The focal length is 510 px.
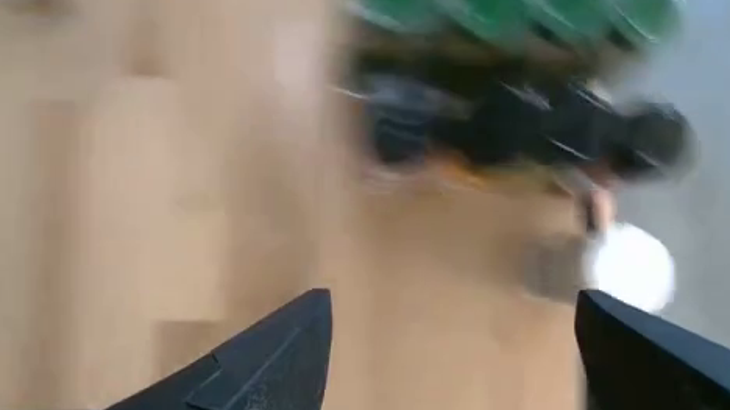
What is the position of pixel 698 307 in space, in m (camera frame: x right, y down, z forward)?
(0.882, 0.272, 1.251)

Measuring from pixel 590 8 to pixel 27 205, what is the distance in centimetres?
39.1

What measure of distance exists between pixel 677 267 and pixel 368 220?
48.69 inches

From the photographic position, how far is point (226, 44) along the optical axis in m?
0.403

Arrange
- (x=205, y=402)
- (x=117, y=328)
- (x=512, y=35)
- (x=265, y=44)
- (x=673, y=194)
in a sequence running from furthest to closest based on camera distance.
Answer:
(x=673, y=194) > (x=265, y=44) > (x=117, y=328) > (x=512, y=35) > (x=205, y=402)

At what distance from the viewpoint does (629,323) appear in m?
0.082

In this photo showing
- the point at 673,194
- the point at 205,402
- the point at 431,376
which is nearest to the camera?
the point at 205,402

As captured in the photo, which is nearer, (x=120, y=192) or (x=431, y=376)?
(x=431, y=376)

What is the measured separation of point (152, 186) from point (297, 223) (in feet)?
0.355

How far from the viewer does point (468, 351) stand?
0.346 metres

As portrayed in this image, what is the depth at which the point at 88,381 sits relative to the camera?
36.6 centimetres

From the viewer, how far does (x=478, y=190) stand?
1.182ft

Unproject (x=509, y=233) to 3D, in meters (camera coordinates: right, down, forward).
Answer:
(0.105, 0.020, 0.359)

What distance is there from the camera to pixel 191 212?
386mm

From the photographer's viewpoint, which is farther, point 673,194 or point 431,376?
point 673,194

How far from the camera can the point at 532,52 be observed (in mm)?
276

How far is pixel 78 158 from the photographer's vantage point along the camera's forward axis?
38.4 cm

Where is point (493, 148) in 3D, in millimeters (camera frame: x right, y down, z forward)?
(65, -28, 251)

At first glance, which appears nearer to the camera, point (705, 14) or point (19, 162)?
point (19, 162)

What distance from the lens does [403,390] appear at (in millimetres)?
340

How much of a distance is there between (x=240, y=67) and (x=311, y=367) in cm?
34.9

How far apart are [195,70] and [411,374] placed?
27.6cm

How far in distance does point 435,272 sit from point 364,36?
16.5 cm
